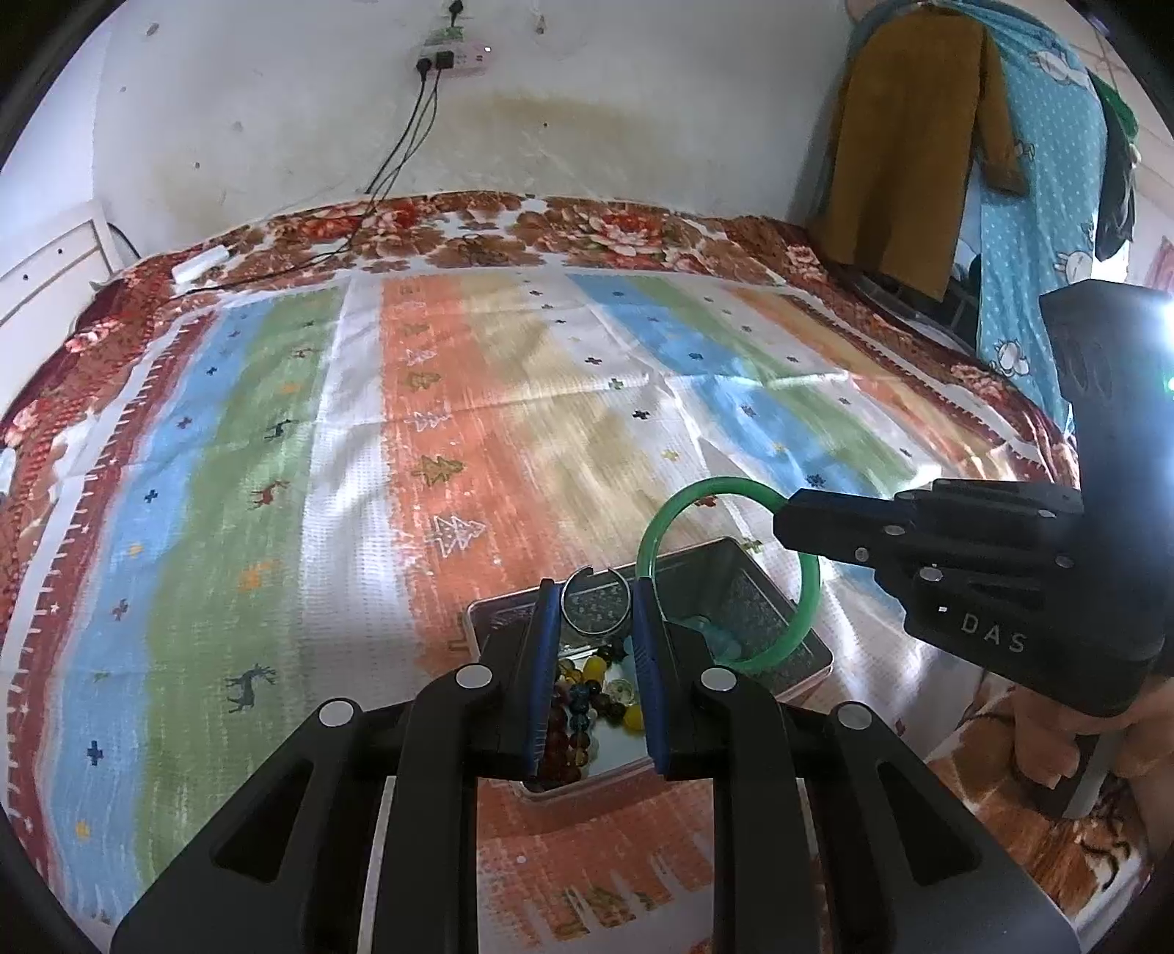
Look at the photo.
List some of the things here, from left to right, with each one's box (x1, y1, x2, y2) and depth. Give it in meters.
1. clear plastic container: [463, 538, 833, 801], 0.233 m
2. beaded bracelet: [537, 652, 643, 788], 0.207 m

